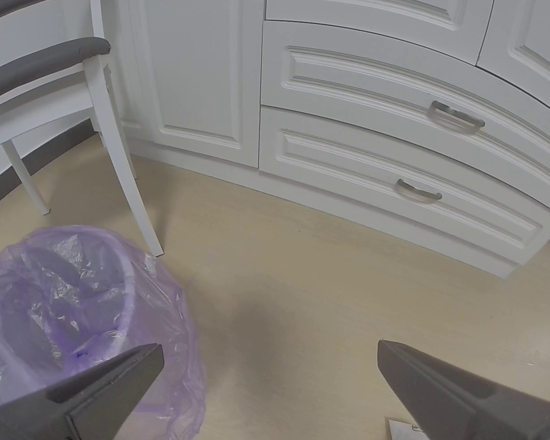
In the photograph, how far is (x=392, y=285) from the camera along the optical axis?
491 mm

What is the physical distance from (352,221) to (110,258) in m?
0.576

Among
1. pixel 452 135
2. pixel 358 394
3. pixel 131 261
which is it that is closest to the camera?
pixel 131 261

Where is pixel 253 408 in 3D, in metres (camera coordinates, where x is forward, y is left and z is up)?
(0.302, 0.032, -0.300)

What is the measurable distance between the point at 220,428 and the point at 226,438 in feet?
0.063

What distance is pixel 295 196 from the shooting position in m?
0.655

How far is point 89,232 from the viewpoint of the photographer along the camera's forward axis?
0.707 feet

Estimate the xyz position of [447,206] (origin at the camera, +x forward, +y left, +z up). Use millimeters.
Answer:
(474, -405, 35)

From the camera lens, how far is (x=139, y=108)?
2.117 feet

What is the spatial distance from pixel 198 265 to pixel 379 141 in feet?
1.560

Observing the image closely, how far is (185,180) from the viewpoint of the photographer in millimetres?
720

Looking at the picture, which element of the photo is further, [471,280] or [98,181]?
[98,181]

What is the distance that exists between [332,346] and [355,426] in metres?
0.147

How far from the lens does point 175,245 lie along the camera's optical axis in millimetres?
529

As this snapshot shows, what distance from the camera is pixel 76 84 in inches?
8.74

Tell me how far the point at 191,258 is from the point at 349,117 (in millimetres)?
462

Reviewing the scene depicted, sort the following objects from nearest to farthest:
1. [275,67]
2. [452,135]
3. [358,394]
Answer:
[358,394] → [452,135] → [275,67]

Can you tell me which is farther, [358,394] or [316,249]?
[316,249]

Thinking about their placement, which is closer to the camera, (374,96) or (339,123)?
(374,96)

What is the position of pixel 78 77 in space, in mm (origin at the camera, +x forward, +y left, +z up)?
(221, 261, 197)

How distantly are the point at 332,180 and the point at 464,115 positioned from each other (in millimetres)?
324

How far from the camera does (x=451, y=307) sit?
450mm

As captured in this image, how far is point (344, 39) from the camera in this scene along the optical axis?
35.4 centimetres
